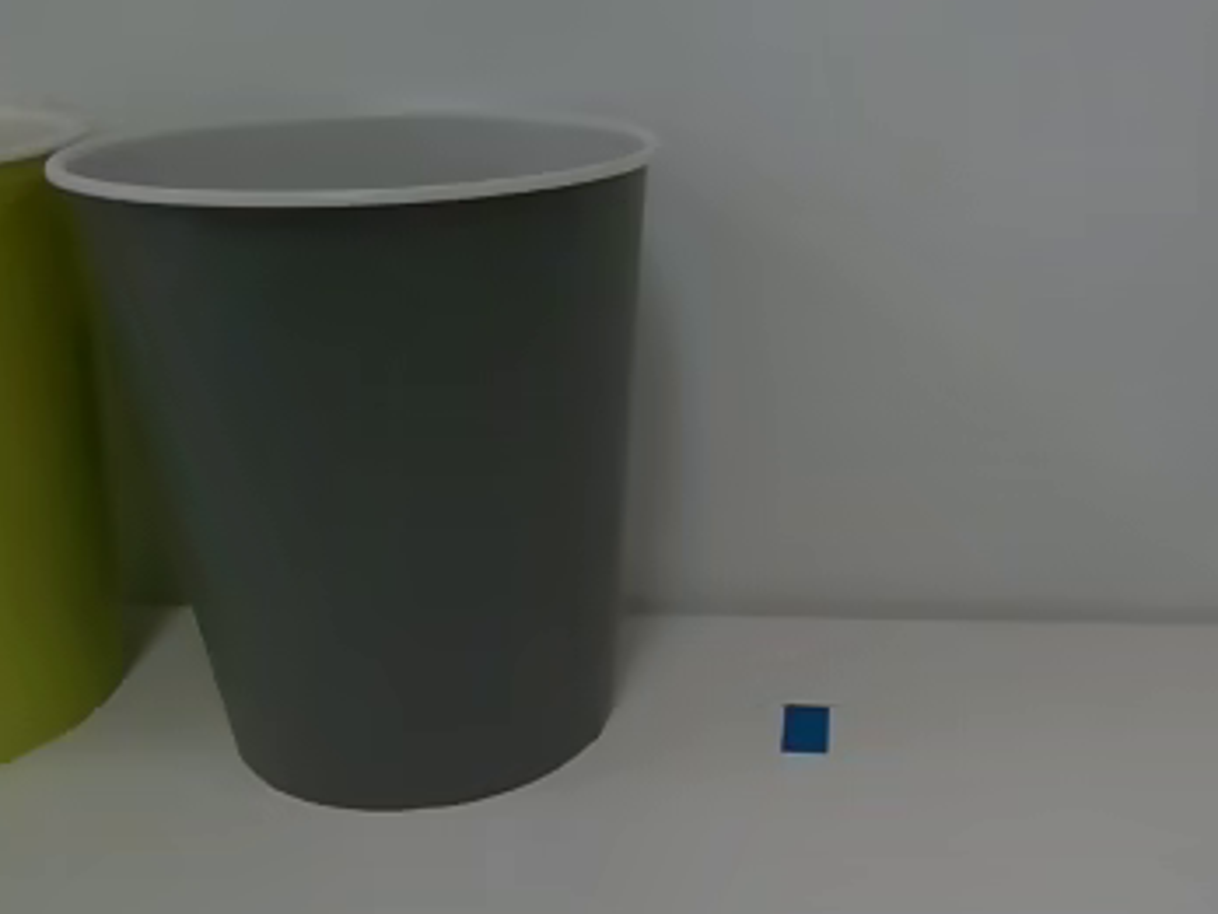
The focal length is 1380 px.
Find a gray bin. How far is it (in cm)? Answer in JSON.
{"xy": [379, 460], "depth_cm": 45.1}
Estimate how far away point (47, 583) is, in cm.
56.4
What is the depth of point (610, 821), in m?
0.51
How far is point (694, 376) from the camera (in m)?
0.62
